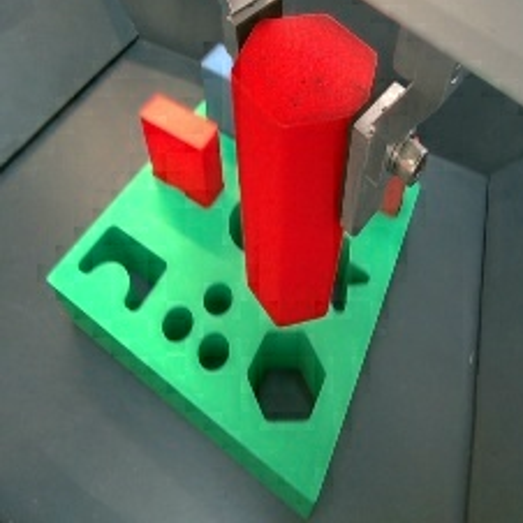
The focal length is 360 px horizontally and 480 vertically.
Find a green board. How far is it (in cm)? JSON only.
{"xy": [140, 262], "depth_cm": 31.3}
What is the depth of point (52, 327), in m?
0.305
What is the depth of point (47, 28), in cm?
43.7
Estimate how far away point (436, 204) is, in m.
0.400
